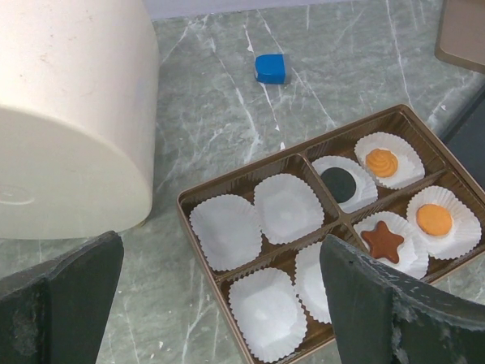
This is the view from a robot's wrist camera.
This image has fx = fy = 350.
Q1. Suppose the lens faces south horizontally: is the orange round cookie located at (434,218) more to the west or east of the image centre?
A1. west

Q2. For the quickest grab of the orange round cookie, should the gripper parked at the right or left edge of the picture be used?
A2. right

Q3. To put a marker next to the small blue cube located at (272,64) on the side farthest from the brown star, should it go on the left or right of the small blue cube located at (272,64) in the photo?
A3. left

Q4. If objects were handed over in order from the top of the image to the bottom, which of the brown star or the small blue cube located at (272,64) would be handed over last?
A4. the brown star

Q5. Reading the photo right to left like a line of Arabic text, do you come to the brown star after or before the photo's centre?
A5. before

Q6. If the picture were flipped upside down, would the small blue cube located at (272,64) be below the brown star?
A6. yes

